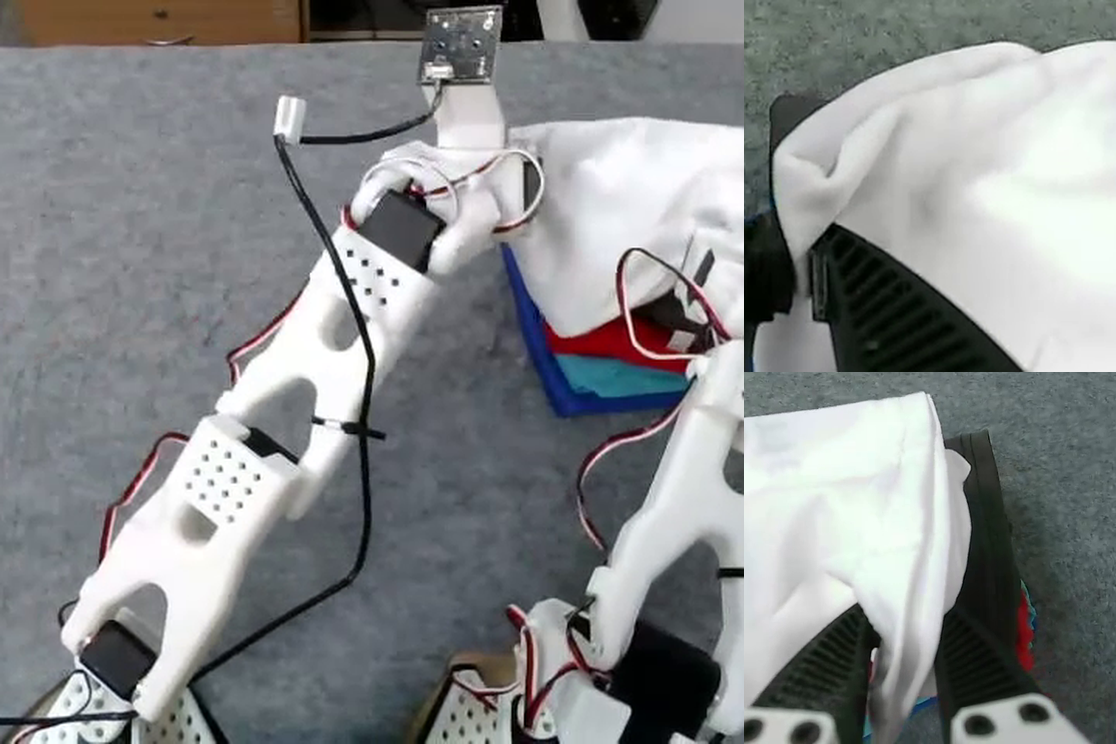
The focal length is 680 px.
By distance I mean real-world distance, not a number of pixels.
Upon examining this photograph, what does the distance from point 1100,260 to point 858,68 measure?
149 mm

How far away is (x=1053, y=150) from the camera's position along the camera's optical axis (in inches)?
8.28

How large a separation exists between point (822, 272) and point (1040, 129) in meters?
0.108

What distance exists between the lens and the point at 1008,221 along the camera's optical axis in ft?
0.651

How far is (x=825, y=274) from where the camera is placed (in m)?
0.117

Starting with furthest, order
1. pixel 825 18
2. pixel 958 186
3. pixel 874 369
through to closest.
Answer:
pixel 825 18, pixel 958 186, pixel 874 369

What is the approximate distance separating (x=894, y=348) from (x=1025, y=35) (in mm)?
293

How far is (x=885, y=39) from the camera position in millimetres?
324

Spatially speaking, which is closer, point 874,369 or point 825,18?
point 874,369

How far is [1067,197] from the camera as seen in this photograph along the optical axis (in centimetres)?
21.1

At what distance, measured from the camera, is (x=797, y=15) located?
307 millimetres

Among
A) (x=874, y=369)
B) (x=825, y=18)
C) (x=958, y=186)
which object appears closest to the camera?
(x=874, y=369)

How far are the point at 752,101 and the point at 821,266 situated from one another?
0.579 ft

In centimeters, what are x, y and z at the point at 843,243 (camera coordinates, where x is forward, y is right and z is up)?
(12.1, -1.5, -1.0)

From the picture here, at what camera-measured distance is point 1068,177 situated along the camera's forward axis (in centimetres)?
21.2

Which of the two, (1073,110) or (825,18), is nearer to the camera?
(1073,110)

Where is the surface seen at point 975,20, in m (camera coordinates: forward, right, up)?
(0.355, 0.024, 0.086)

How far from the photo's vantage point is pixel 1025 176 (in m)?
0.205

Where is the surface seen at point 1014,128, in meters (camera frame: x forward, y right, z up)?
(0.203, 0.024, 0.017)

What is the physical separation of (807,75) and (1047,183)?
133 mm

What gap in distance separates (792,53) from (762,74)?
0.019 m

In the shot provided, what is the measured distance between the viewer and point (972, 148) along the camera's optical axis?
0.195 m

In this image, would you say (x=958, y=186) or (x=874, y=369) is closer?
(x=874, y=369)
